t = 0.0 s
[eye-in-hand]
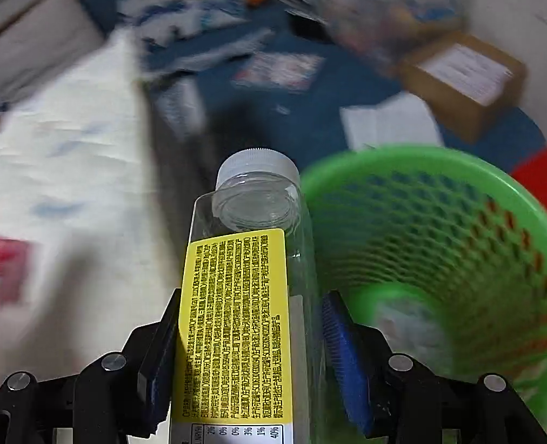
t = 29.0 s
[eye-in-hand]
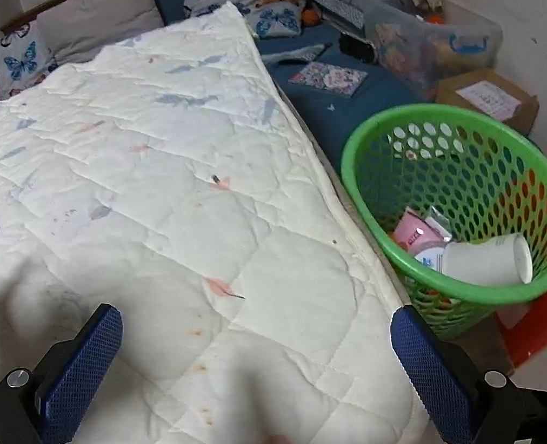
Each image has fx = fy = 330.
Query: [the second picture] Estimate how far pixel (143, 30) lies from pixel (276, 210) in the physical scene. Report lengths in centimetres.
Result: 152.0
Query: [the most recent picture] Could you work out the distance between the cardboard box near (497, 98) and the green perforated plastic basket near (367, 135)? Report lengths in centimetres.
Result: 72.2
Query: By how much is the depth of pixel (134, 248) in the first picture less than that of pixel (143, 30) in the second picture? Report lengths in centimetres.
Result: 107.6
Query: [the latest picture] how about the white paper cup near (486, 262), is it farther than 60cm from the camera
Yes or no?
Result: No
